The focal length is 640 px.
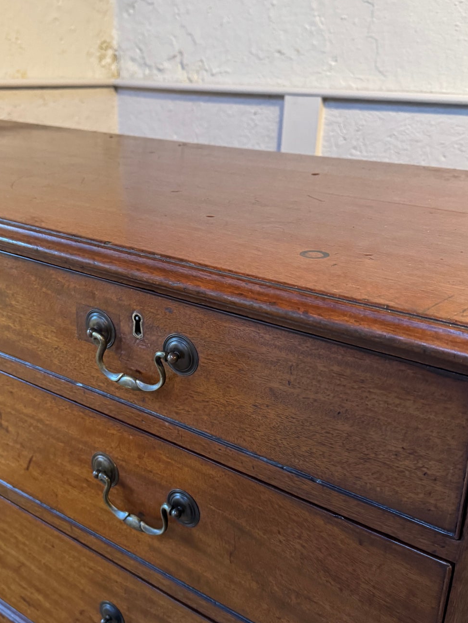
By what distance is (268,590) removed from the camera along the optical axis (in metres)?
0.59

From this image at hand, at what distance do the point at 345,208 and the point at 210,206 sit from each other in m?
0.16

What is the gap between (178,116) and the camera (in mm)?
1696

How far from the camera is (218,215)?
2.37 ft

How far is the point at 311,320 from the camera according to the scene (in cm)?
47

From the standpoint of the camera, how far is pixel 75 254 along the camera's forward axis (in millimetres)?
608

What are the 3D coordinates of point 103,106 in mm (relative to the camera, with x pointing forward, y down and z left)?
(1795, -577, 368)

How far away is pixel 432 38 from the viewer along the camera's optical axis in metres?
1.26

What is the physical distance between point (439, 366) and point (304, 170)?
65 cm

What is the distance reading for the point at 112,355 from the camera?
0.63 m

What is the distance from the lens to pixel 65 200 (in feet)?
2.51

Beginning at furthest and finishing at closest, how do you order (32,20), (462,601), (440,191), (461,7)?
(32,20) > (461,7) > (440,191) > (462,601)

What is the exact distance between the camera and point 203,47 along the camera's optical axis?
1.59m

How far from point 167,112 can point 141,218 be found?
3.67ft

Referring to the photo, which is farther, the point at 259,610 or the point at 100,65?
the point at 100,65

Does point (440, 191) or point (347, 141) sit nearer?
point (440, 191)

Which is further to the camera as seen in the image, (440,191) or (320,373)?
(440,191)

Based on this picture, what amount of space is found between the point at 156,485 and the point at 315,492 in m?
0.19

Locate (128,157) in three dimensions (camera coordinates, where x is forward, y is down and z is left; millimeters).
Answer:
(1106, -268, 183)

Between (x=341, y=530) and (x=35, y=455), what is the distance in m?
0.41

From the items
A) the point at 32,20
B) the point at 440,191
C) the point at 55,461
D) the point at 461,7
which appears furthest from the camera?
the point at 32,20

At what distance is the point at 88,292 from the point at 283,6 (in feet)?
3.51

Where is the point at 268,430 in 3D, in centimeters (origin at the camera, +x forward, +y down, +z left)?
(54, 10, -3)
